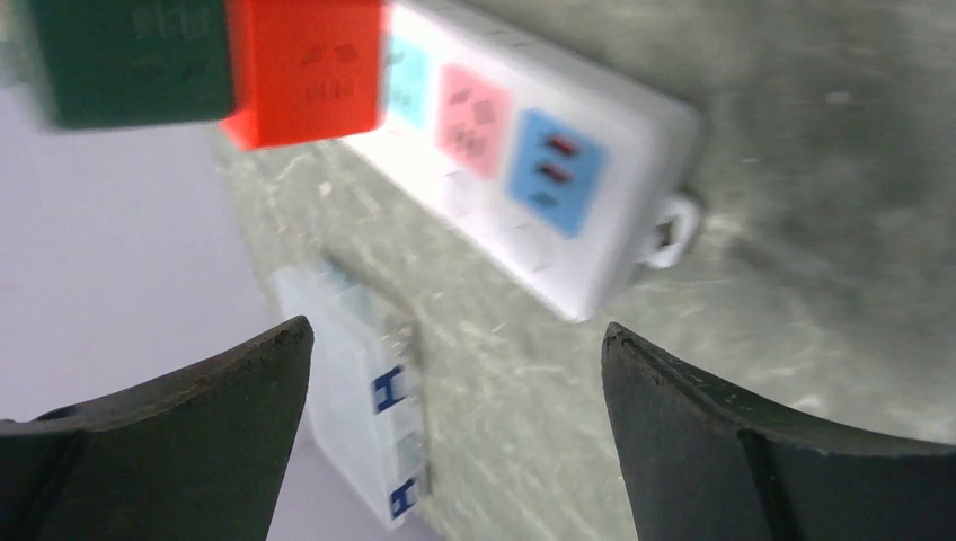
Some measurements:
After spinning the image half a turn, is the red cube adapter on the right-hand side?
yes

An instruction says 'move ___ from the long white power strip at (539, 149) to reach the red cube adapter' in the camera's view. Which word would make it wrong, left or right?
right

